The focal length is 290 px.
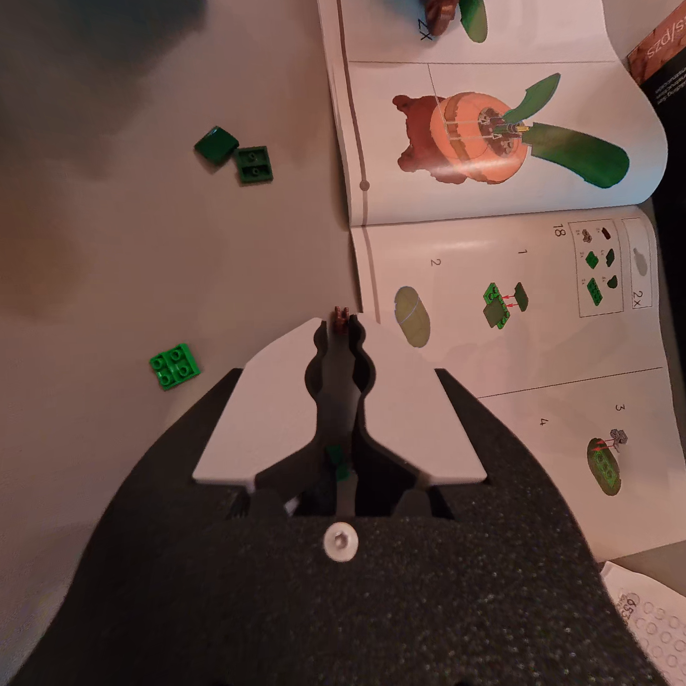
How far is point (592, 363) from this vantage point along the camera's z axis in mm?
164

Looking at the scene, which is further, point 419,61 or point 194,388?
point 419,61

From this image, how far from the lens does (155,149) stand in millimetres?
143

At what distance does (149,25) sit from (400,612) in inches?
9.85

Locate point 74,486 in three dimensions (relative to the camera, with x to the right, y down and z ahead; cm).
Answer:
(-11.9, 6.4, 12.8)

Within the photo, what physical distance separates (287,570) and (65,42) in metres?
0.242

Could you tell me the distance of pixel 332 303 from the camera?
5.87 inches

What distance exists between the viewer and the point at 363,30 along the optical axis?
6.31 inches

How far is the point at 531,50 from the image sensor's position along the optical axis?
17.2cm

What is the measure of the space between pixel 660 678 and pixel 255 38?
254 mm

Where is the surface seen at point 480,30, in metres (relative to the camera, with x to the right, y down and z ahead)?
(0.081, -0.184, 0.169)

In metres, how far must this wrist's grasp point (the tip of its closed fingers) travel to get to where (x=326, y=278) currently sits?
0.025

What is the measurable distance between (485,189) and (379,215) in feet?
0.187

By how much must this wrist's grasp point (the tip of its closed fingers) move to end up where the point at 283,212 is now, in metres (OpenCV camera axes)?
(-0.029, -0.057, 0.006)

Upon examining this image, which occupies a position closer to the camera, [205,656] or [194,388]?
[205,656]

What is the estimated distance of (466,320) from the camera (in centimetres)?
15.6

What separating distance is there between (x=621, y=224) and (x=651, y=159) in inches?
1.31

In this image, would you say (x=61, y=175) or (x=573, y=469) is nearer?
(x=61, y=175)

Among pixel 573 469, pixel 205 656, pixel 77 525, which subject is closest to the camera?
pixel 205 656

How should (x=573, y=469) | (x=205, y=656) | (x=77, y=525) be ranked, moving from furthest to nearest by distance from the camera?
(x=573, y=469)
(x=77, y=525)
(x=205, y=656)

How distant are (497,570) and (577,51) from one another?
10.87 inches

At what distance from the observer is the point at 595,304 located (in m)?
0.165

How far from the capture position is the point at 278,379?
0.090 meters

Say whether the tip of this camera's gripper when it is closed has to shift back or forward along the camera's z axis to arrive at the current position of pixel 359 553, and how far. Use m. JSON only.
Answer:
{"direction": "back", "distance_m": 0.095}

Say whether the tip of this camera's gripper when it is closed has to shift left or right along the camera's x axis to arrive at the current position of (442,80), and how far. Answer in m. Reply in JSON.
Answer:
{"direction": "right", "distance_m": 0.057}

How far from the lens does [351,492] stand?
5.63 inches

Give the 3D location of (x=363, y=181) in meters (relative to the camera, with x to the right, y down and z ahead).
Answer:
(0.010, -0.080, 0.142)
